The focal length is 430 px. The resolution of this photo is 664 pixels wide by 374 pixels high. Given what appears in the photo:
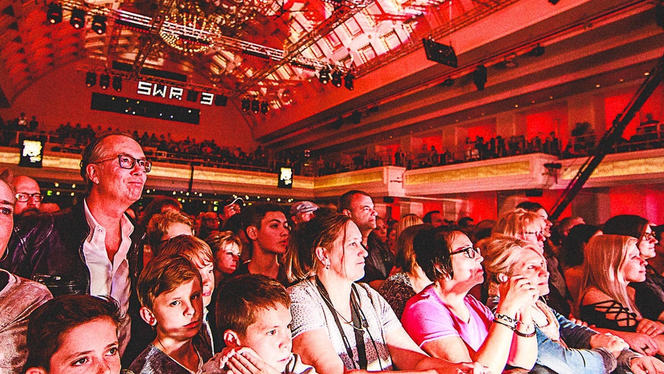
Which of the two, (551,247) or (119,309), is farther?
(551,247)

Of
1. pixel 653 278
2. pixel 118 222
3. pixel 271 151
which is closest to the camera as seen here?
pixel 118 222

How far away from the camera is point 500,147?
13.6 metres

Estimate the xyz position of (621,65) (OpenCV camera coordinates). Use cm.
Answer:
(717, -303, 1176)

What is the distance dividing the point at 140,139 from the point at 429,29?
35.7 ft

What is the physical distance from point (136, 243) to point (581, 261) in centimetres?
364

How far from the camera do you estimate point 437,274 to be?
2204 millimetres

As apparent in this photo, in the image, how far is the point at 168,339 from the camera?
153cm

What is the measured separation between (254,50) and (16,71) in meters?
9.65

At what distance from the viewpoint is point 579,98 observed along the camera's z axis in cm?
1403

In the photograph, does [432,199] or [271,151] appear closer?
[432,199]

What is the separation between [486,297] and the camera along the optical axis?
3.34 m

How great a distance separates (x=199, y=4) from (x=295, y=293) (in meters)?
14.6

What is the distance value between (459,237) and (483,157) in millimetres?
11966

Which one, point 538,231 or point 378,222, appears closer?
point 538,231

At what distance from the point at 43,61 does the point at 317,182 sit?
40.3ft

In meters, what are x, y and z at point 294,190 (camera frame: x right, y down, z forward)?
(-1.62, 0.16, 17.31)

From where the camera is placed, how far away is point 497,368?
1742 millimetres

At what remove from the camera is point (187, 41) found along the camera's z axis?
14854 millimetres

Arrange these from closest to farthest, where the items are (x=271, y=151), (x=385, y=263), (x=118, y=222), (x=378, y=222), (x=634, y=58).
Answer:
(x=118, y=222)
(x=385, y=263)
(x=378, y=222)
(x=634, y=58)
(x=271, y=151)

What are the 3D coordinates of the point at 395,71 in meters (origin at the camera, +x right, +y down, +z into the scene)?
(1.86, -3.54, 13.60)

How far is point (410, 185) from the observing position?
1517 centimetres

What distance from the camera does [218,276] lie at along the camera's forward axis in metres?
2.73
